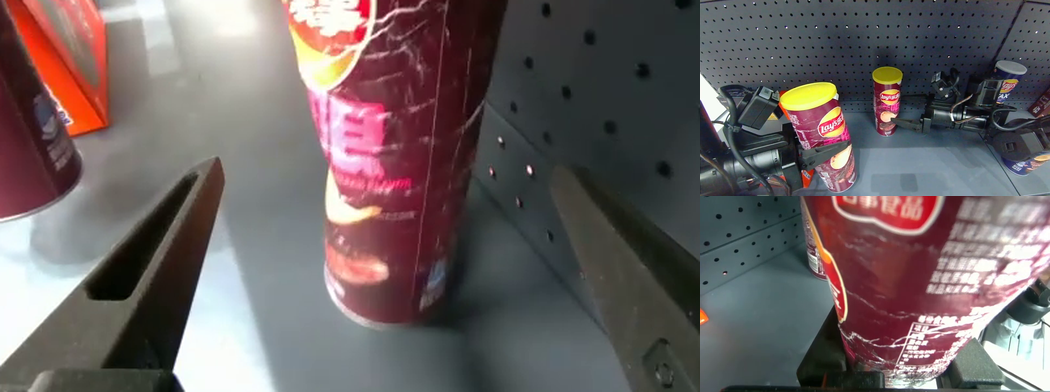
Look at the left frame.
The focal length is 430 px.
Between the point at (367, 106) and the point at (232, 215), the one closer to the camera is the point at (367, 106).
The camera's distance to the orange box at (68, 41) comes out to 28cm.
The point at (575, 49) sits 16cm from the camera.
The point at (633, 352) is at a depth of 9cm.
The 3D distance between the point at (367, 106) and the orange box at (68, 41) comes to 27cm.
